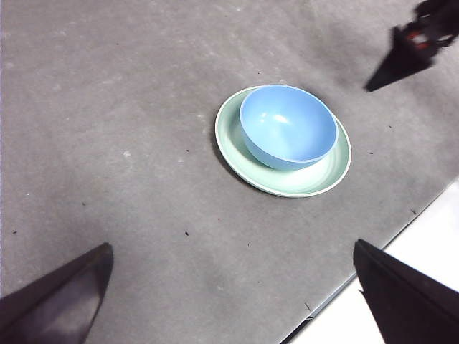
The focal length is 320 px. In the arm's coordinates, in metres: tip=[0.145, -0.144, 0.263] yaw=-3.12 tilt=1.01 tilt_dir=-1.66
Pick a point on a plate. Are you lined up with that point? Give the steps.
Plate: pixel (315, 180)
Spot straight below the gripper: below the picture
Gap right in the picture ≈ 0.151 m
Gap up in the picture ≈ 0.213 m
Picture right, in the arm's axes = (cos(yaw), sin(yaw)) = (cos(-3.12), sin(-3.12)) = (-1.000, -0.022)
Picture up, in the arm's axes = (-sin(yaw), cos(yaw)) = (0.022, -1.000)
Move = gap right × picture right + gap up × picture up = 0.151 × (-1.000, -0.022) + 0.213 × (0.022, -1.000) = (-0.146, -0.216) m
Target = tip + move = (0.145, -0.144) + (-0.146, -0.216) = (-0.001, -0.360) m
Distance to move = √((-0.146)² + (-0.216)²) = 0.261 m
Lined up (within 0.02 m)? 0.261 ≥ 0.02, so no
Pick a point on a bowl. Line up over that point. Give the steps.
Bowl: pixel (287, 125)
Spot straight below the gripper: below the picture
Gap right in the picture ≈ 0.118 m
Gap up in the picture ≈ 0.304 m
Picture right, in the arm's axes = (cos(yaw), sin(yaw)) = (cos(-3.12), sin(-3.12)) = (-1.000, -0.022)
Picture up, in the arm's axes = (-sin(yaw), cos(yaw)) = (0.022, -1.000)
Move = gap right × picture right + gap up × picture up = 0.118 × (-1.000, -0.022) + 0.304 × (0.022, -1.000) = (-0.111, -0.307) m
Target = tip + move = (0.145, -0.144) + (-0.111, -0.307) = (0.034, -0.451) m
Distance to move = √((-0.111)² + (-0.307)²) = 0.326 m
Already lined up (within 0.02 m)? 0.326 ≥ 0.02, so no
